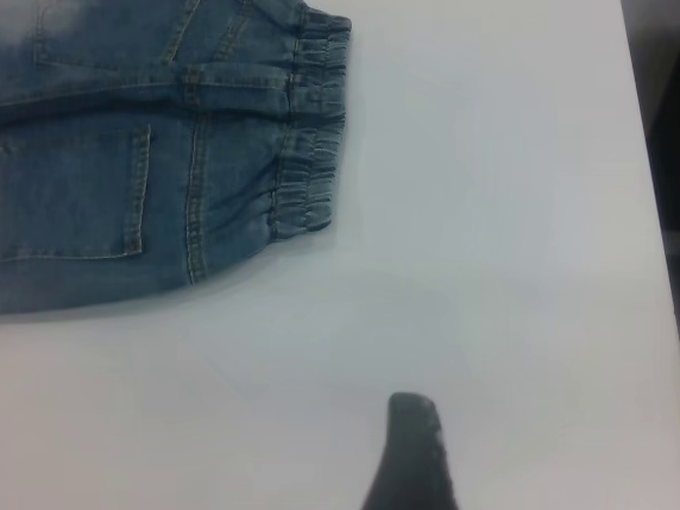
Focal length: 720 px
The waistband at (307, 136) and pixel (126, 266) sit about 16.1 centimeters from each other.
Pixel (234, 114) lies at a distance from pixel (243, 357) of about 19.0 centimeters.
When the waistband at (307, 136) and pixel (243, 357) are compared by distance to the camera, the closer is pixel (243, 357).
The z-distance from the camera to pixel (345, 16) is 61.4 centimeters.
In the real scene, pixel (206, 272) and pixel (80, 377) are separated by 10.1 centimeters, point to point.
